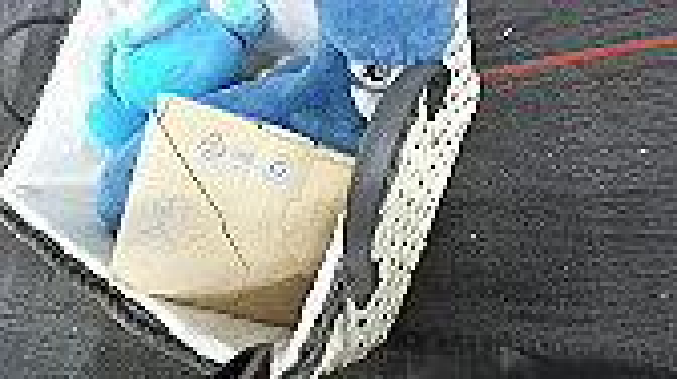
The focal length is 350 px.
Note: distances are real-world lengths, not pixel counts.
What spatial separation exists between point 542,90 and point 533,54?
0.127 feet

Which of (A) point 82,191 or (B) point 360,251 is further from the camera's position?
(A) point 82,191

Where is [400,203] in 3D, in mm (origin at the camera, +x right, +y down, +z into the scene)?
(46, 7, 224)

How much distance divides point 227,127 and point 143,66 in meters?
0.152

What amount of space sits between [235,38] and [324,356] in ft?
1.001

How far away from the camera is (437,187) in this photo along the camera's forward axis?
11.84 inches

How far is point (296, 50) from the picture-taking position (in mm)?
388

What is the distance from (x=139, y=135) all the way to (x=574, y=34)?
16.00 inches

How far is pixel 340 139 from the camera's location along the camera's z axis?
0.290m

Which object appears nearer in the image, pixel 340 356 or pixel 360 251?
pixel 360 251

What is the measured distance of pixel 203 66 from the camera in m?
0.331

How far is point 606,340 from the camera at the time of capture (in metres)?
0.267

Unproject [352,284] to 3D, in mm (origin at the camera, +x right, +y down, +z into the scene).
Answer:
(12, 48, 184)

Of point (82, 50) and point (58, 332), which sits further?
point (58, 332)

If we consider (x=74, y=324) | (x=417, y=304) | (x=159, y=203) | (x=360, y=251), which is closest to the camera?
(x=360, y=251)

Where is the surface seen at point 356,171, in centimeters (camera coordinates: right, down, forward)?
(1.2, -0.9, 14.7)

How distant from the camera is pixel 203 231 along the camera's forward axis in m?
0.232

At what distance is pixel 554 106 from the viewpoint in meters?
0.316

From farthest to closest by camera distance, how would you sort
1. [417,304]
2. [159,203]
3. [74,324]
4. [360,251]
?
[74,324] → [417,304] → [159,203] → [360,251]

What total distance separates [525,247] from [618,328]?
0.275ft

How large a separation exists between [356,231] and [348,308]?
0.067 meters

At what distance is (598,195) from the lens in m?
0.288

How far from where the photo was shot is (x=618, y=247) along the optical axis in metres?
0.275
